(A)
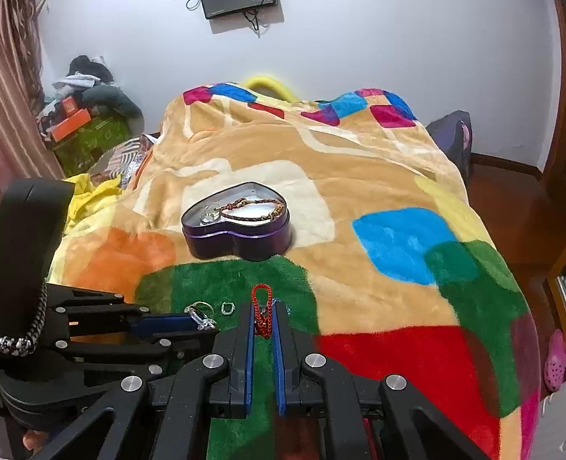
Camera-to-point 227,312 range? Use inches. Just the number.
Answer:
7.1
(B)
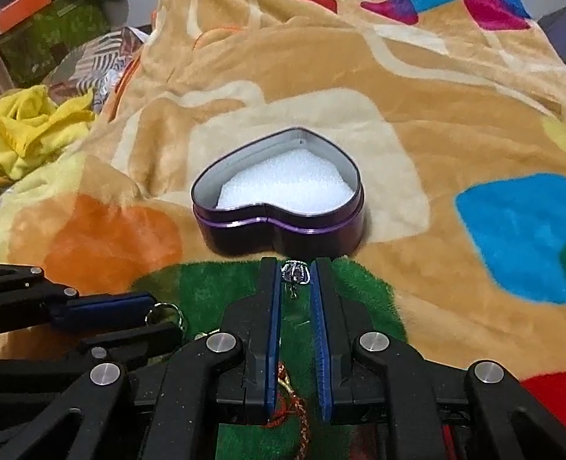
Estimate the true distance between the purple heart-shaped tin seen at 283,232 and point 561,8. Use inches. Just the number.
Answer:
63.4
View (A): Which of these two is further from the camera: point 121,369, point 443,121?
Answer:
point 443,121
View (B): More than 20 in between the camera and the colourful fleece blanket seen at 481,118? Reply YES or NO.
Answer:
NO
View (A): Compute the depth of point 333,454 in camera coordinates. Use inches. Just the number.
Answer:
1.6
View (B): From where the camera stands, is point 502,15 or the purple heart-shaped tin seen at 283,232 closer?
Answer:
purple heart-shaped tin seen at 283,232
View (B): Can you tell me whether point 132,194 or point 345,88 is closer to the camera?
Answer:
point 132,194
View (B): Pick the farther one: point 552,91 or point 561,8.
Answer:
point 561,8
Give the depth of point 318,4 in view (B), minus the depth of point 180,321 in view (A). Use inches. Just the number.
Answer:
14.6
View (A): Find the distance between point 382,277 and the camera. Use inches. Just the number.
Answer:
7.4
